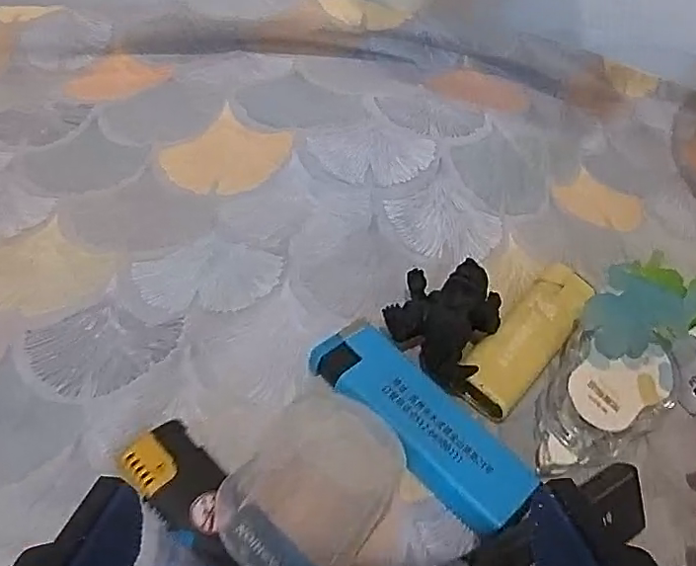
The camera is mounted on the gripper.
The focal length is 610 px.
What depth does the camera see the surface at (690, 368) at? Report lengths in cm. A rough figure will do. ~20 centimeters
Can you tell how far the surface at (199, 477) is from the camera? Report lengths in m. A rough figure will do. ~0.15 meters
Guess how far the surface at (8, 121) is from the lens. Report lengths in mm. ~254 millimeters
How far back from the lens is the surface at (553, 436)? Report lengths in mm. ~178 millimeters
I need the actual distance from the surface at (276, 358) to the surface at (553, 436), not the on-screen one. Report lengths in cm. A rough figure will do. ~9 centimeters
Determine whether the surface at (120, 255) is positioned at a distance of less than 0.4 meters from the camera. yes
